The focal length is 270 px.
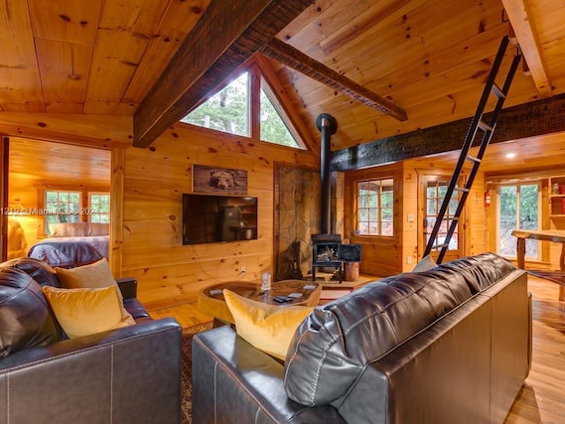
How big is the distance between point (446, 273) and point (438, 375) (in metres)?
0.52

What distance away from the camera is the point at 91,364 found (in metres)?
1.13

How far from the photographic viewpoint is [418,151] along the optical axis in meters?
3.60

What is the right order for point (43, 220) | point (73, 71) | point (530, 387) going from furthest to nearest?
1. point (43, 220)
2. point (73, 71)
3. point (530, 387)

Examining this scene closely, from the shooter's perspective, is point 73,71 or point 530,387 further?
point 73,71

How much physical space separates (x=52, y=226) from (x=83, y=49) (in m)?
5.51

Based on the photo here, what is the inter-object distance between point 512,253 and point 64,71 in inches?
299

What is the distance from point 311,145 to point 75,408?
4649mm

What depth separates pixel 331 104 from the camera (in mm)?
4230

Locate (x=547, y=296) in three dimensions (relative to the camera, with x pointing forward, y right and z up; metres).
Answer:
(3.67, 3.70, -1.17)

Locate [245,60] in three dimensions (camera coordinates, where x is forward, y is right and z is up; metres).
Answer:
(1.46, -0.19, 0.81)

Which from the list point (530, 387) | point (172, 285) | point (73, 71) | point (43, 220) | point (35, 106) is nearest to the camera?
point (530, 387)

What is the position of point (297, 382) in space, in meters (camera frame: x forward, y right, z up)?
(0.77, 0.04, -0.48)

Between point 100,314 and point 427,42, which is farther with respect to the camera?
point 427,42

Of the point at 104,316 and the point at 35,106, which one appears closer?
the point at 104,316

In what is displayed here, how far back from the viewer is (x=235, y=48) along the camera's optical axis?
135 cm

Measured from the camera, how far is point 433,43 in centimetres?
287

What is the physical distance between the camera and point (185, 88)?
1.83m

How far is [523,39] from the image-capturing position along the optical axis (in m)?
1.88

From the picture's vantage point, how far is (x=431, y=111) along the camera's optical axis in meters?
3.39

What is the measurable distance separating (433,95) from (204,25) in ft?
9.28

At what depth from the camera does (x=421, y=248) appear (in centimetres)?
496

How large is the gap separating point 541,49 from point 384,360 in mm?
2998
